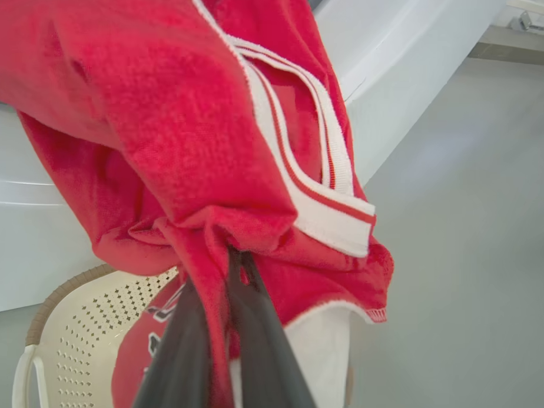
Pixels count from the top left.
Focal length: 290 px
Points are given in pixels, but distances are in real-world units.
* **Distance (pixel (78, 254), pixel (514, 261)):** 0.778 metres
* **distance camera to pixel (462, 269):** 0.590 metres
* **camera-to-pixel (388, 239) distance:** 0.582 metres
